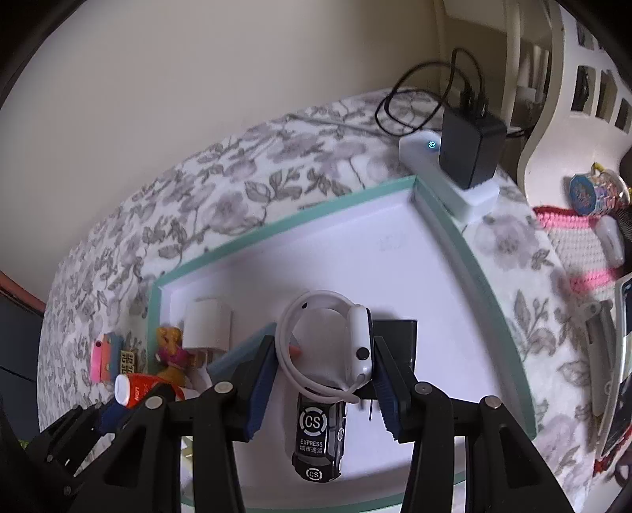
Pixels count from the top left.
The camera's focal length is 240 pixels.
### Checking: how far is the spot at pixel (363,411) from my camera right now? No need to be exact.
~0.15 metres.

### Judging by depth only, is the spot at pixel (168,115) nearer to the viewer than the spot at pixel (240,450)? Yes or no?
No.

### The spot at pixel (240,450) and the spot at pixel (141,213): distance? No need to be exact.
~0.44 metres.

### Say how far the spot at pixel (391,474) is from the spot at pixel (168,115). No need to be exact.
~0.60 metres.

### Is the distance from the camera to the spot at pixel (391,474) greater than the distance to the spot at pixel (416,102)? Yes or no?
No.

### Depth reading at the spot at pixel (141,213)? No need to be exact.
~0.36 metres.

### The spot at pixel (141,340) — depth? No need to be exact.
~0.23 metres.

